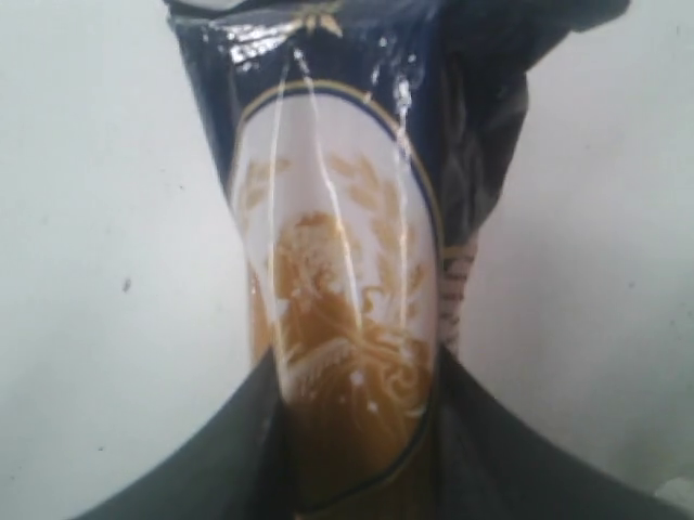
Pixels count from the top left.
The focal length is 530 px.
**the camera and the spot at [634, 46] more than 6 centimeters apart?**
yep

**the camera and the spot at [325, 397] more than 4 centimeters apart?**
yep

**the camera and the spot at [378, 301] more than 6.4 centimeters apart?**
yep

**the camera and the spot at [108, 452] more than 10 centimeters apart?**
yep

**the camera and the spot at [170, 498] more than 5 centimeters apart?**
yep

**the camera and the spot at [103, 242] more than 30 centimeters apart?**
nope

